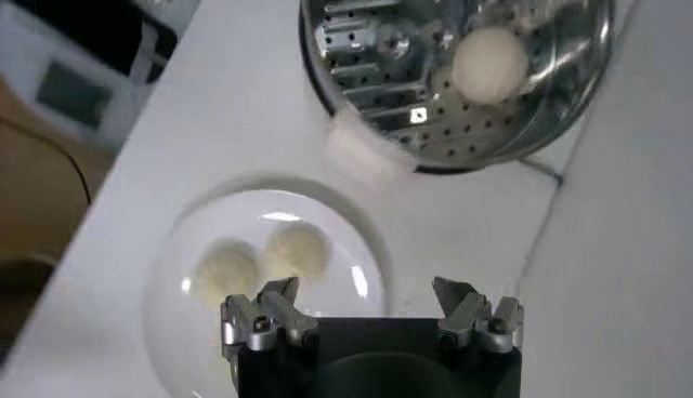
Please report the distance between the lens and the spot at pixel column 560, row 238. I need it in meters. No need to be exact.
0.53 m
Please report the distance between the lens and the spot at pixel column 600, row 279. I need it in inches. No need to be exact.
21 in
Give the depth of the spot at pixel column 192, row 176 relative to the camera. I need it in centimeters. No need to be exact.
47 cm
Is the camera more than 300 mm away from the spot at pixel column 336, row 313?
yes
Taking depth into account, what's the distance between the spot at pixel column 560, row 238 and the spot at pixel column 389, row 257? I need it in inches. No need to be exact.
10 in
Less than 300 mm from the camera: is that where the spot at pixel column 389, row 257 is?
no
